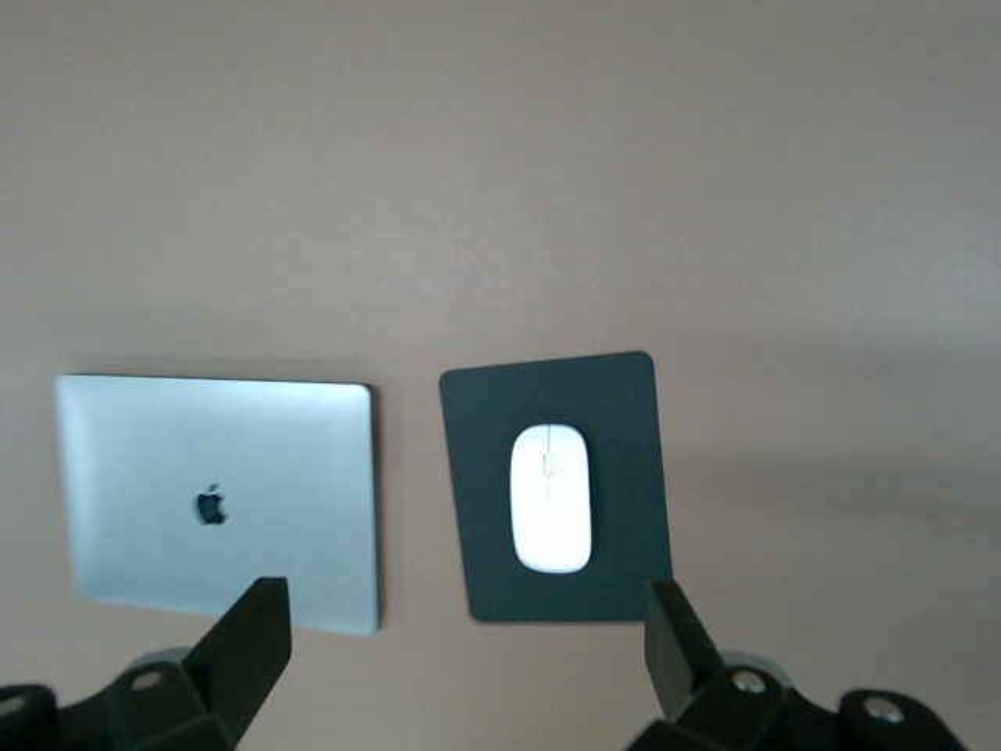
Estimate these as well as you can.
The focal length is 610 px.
<question>Which would need a smaller patch of clear table to be put down, the white mouse or the silver laptop?</question>
<answer>the white mouse</answer>
<question>If I stand where the camera is, which way do I move my hand to go from the white mouse to the silver laptop, left or right?</question>
<answer>left</answer>
<question>Would pushing the silver laptop to the left, as seen from the camera, move it toward the white mouse?</question>
<answer>no</answer>
<question>If a gripper carried one of them right in front of its camera, which would leave less of the scene visible, the silver laptop or the white mouse?</question>
<answer>the silver laptop</answer>
